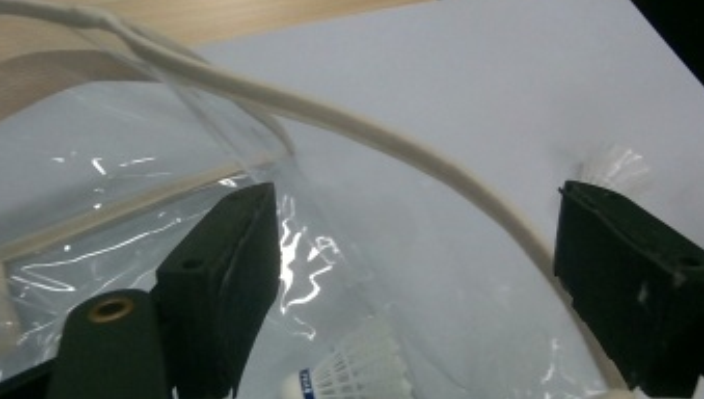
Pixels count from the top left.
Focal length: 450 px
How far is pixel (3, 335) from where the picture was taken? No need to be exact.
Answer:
Around 0.26 metres
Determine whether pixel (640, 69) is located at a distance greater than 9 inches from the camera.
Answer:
Yes
